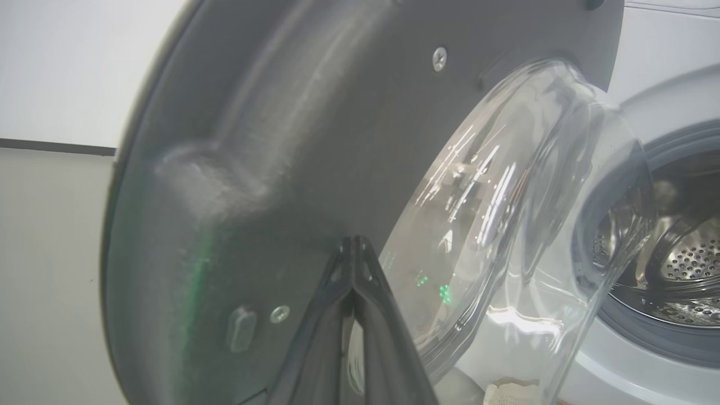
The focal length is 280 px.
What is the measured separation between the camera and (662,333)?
35.2 cm

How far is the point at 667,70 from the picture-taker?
27.5 centimetres

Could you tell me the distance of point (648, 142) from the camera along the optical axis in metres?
0.30

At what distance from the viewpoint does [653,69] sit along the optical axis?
283mm

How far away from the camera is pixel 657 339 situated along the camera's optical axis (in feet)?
1.17

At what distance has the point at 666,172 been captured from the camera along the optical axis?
11.87 inches

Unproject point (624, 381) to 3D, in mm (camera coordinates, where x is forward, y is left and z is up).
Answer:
(382, -383, -265)

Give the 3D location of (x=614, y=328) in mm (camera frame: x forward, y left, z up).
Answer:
(384, -363, -187)

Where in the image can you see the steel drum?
(692, 265)

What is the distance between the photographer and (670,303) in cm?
34.8

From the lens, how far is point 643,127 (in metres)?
0.30

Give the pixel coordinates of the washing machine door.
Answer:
[252,141]
